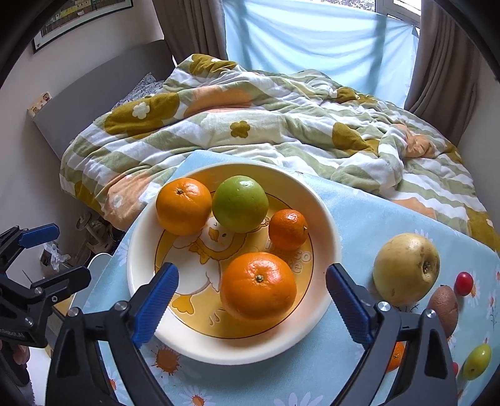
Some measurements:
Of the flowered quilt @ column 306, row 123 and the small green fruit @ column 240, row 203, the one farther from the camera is the flowered quilt.
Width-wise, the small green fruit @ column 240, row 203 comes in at 5 cm.
